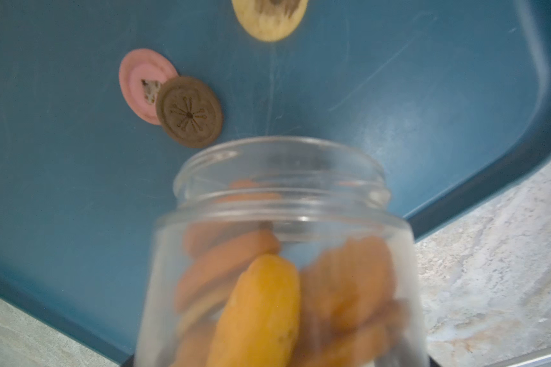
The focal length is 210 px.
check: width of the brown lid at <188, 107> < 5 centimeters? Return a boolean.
true
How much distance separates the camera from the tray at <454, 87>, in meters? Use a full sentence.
The tray at <454, 87> appears at a camera distance of 0.094 meters.
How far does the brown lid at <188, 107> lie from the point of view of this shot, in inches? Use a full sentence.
The brown lid at <188, 107> sits 4.0 inches from the camera.
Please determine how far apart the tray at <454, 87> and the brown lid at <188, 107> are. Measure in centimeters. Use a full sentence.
Between the tray at <454, 87> and the brown lid at <188, 107>, the distance is 12.1 centimeters.
